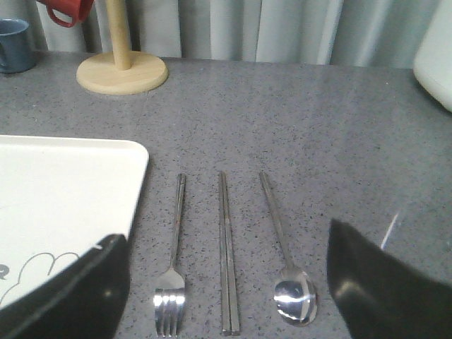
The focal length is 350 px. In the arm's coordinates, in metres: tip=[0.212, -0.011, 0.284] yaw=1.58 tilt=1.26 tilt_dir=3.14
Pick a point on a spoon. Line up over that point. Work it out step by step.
Spoon: pixel (295, 298)
Going straight down, the gripper lands: below the picture
Gap right in the picture ≈ 0.059 m
Gap up in the picture ≈ 0.089 m
Picture right, in the arm's axes = (cos(yaw), sin(yaw)) = (cos(1.58), sin(1.58)) = (-0.009, 1.000)
Picture up, in the arm's axes = (-sin(yaw), cos(yaw)) = (-1.000, -0.009)
Move = gap right × picture right + gap up × picture up = 0.059 × (-0.009, 1.000) + 0.089 × (-1.000, -0.009) = (-0.090, 0.058) m
Target = tip + move = (0.212, -0.011) + (-0.090, 0.058) = (0.122, 0.047) m
Distance to move = √((-0.090)² + 0.058²) = 0.107 m
Lined up before the move (within 0.02 m)? 0.107 ≥ 0.02, so no
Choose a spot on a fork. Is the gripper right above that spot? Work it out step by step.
Fork: pixel (170, 284)
Going straight down, the gripper lands: below the picture
Gap right in the picture ≈ -0.048 m
Gap up in the picture ≈ 0.099 m
Picture right, in the arm's axes = (cos(yaw), sin(yaw)) = (cos(1.58), sin(1.58)) = (-0.009, 1.000)
Picture up, in the arm's axes = (-sin(yaw), cos(yaw)) = (-1.000, -0.009)
Move = gap right × picture right + gap up × picture up = -0.048 × (-0.009, 1.000) + 0.099 × (-1.000, -0.009) = (-0.099, -0.049) m
Target = tip + move = (0.212, -0.011) + (-0.099, -0.049) = (0.113, -0.060) m
Distance to move = √((-0.099)² + (-0.049)²) = 0.110 m
Lined up (within 0.02 m)? 0.110 ≥ 0.02, so no
